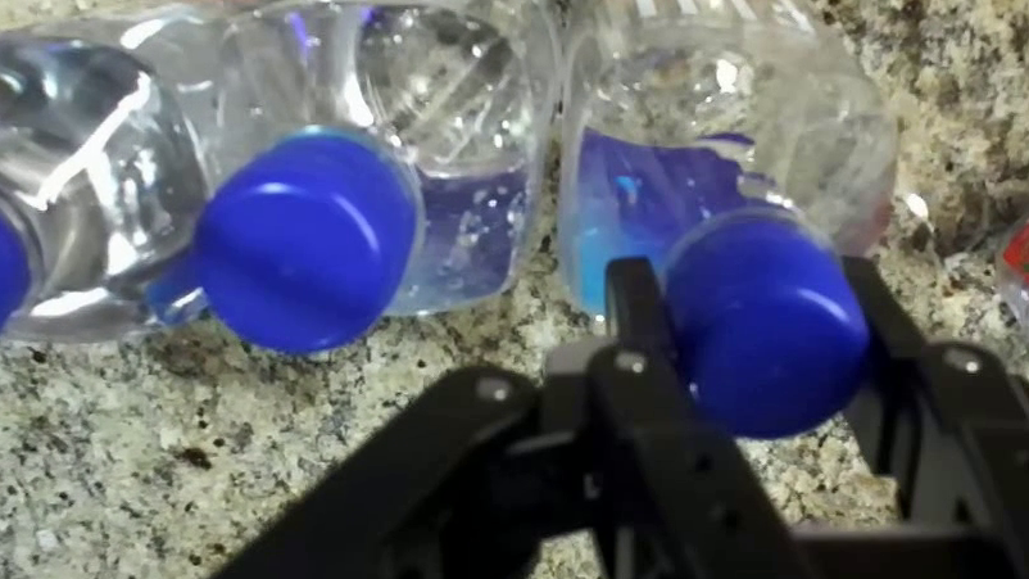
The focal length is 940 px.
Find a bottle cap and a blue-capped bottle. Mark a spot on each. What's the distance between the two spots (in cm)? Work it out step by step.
Bottle cap: at (769, 321), depth ≈ 13.8 cm
Blue-capped bottle: at (370, 222), depth ≈ 13.8 cm
Gap across the image ≈ 6.0 cm
Depth gap = 13.8 - 13.8 = 0.0 cm
Straight-line distance = √(gap across the image² + depth gap²) = √(6.0² + 0.0²) = 6.0 cm
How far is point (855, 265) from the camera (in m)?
0.164
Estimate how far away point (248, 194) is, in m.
0.135
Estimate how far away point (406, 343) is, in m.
0.342
